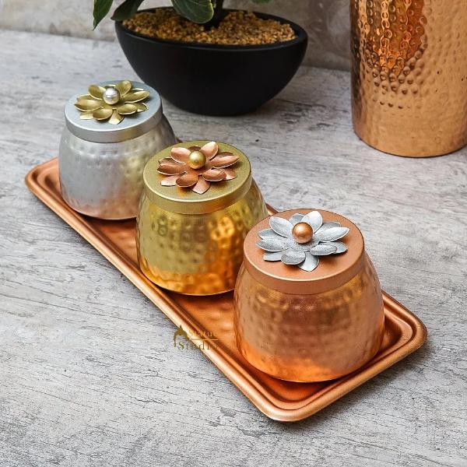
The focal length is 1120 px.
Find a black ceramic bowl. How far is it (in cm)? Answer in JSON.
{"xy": [215, 69], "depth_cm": 96.8}
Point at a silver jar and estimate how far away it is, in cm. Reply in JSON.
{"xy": [110, 156], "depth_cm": 84.1}
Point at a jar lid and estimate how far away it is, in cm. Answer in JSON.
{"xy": [293, 273], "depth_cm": 69.2}
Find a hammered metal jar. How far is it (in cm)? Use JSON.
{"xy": [307, 301], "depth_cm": 69.2}
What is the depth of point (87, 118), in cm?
84.3
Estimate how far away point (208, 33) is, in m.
0.995
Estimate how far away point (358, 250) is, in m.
0.706
